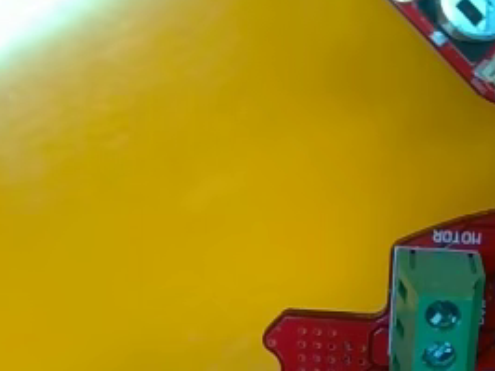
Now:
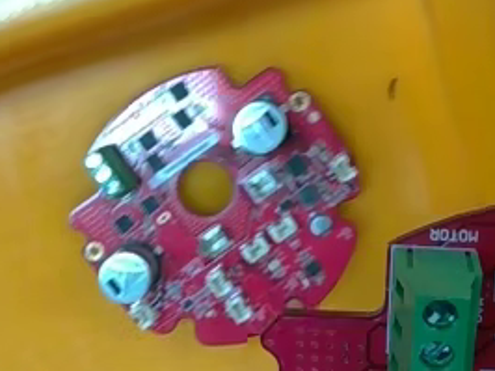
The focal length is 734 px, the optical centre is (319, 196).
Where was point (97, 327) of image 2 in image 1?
[405, 130]
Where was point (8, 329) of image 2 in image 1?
[268, 149]
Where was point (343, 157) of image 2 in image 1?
out of view
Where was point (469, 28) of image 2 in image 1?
out of view
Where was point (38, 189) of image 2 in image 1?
out of view
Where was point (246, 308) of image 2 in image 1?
out of view
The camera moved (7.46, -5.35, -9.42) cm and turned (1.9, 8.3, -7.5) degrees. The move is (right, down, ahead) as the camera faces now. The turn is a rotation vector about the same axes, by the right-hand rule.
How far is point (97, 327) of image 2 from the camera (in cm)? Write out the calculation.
In image 1: (405, 130)
Lens distortion: small
With the camera's turn undone = (405, 130) rotated by (-1.9, -8.3, 7.5) degrees = (305, 160)
Disparity in x = 305 - 97 = 208 px
Pixels from centre = 305 - 319 = -14 px
Depth = (focal length · move right - pixels from centre · move ahead) / disparity = (734 · 7.46 - (-14) · (-9.42)) / 208 = (5475.64 - 131.88) / 208 = 5343.76 / 208 = 25.7 cm
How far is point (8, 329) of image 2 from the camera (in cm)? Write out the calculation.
In image 1: (268, 149)
Lens distortion: small
With the camera's turn undone = (268, 149) rotated by (-1.9, -8.3, 7.5) degrees = (165, 159)
Disparity in y = 159 - 329 = -170 px
Pixels from centre = 159 - 196 = -37 px
Depth = (focal length · move down - pixels from centre · move ahead) / disparity = (734 · (-5.35) - (-37) · (-9.42)) / (-170) = (-3926.9 - 348.54) / (-170) = -4275.44 / (-170) = 25.1 cm
